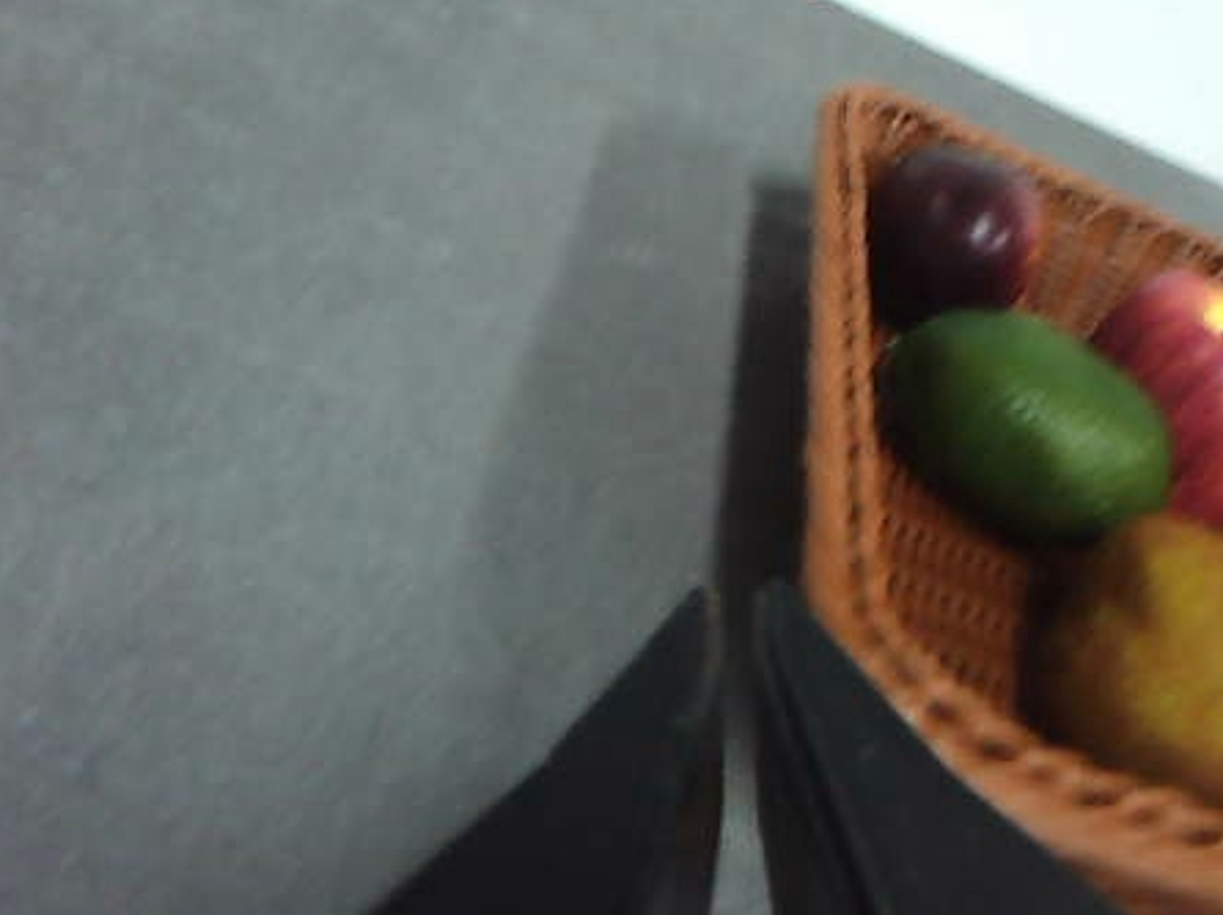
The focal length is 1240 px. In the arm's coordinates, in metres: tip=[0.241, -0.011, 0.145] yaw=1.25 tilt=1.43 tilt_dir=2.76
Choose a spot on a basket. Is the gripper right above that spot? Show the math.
Basket: at (941, 611)
Going straight down, the gripper lands: below the picture
Error right in the picture ≈ 0.101 m
Error up in the picture ≈ 0.149 m
Picture right, in the arm's axes = (cos(yaw), sin(yaw)) = (cos(1.25), sin(1.25)) = (0.315, 0.949)
Picture up, in the arm's axes = (-sin(yaw), cos(yaw)) = (-0.949, 0.315)
Move = error right × picture right + error up × picture up = 0.101 × (0.315, 0.949) + 0.149 × (-0.949, 0.315) = (-0.110, 0.143) m
New position = tip + move = (0.241, -0.011) + (-0.110, 0.143) = (0.131, 0.132) m
Length of the move = √((-0.110)² + 0.143²) = 0.180 m
Lined up (within 0.02 m)? 0.180 ≥ 0.02, so no
